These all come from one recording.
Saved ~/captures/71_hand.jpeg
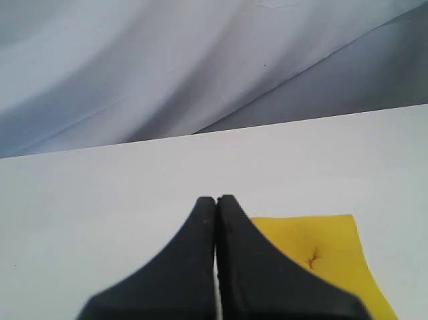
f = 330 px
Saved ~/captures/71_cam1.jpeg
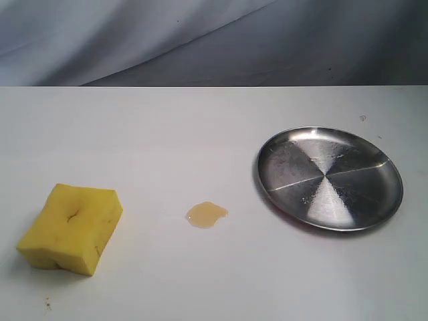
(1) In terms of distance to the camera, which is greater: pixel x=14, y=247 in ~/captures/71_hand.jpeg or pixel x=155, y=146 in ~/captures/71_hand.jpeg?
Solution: Pixel x=155, y=146 in ~/captures/71_hand.jpeg.
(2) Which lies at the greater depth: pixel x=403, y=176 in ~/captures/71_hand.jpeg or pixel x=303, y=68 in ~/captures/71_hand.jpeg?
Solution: Pixel x=303, y=68 in ~/captures/71_hand.jpeg.
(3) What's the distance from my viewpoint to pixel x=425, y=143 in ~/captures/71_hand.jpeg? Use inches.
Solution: 19.8 inches.
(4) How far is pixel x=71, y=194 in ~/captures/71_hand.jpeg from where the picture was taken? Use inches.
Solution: 19.5 inches.
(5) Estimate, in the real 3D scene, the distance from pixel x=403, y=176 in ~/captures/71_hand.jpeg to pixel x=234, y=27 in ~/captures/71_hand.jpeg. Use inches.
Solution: 22.8 inches.
